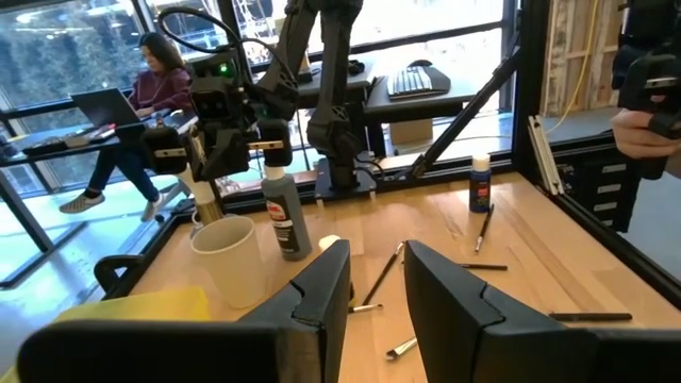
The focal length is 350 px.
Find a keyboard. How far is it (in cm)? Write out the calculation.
Position in the image: (417, 81)
Edges: (388, 85), (446, 77)
Apparent span = √((446 - 388)² + (85 - 77)²) = 59 px
Physical span ≈ 20.5 cm
Depth = focal length · physical span / apparent span = 350 · 20.5 / 59 = 121.6 cm
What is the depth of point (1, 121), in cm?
333.8
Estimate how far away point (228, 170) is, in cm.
41.7
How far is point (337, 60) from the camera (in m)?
0.61
